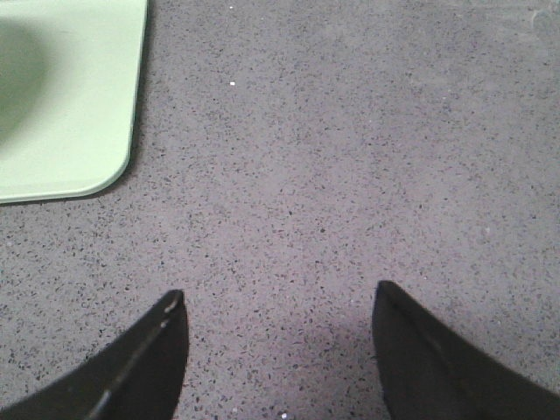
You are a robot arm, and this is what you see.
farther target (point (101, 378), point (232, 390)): point (232, 390)
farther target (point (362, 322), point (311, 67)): point (311, 67)
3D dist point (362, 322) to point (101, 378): 21.6 centimetres
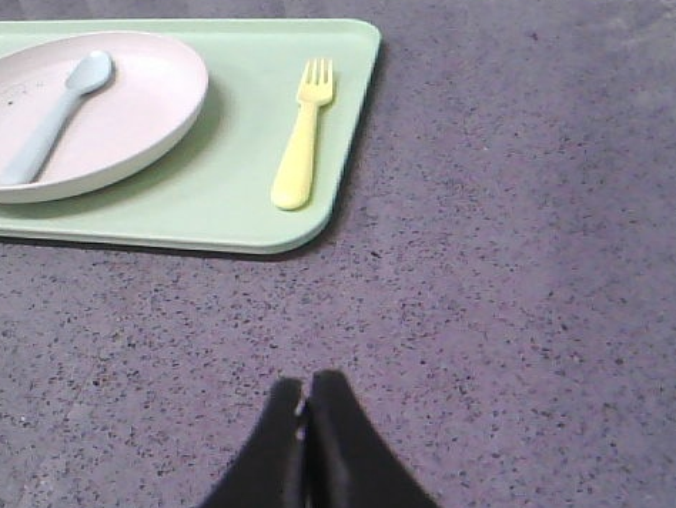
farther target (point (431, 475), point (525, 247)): point (525, 247)
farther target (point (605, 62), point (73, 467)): point (605, 62)
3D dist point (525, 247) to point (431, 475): 13.9 centimetres
